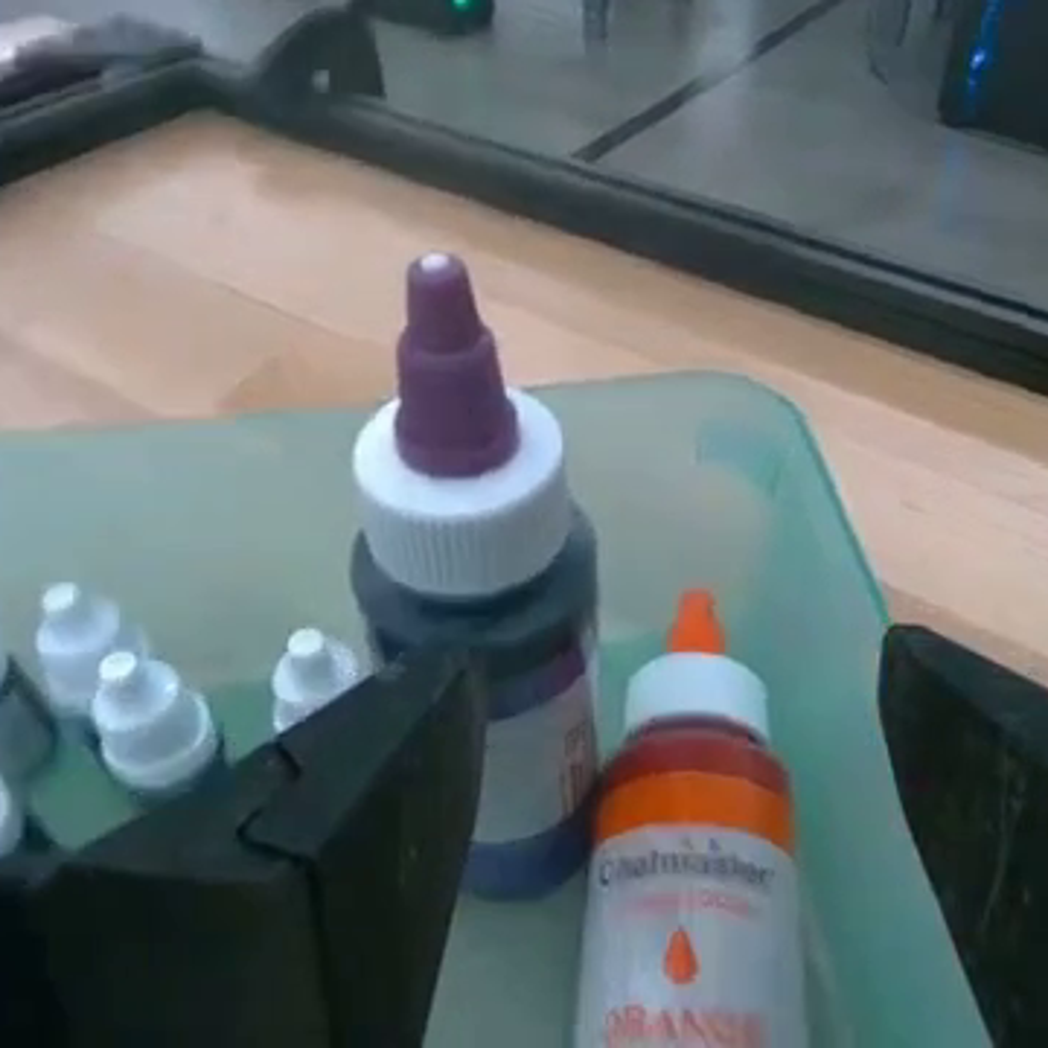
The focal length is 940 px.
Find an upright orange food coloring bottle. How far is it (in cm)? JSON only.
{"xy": [682, 831], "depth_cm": 14.3}
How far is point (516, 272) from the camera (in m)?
0.338
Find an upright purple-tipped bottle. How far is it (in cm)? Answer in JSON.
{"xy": [470, 554], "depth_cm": 11.5}
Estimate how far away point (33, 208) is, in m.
0.373
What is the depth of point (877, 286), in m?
0.305
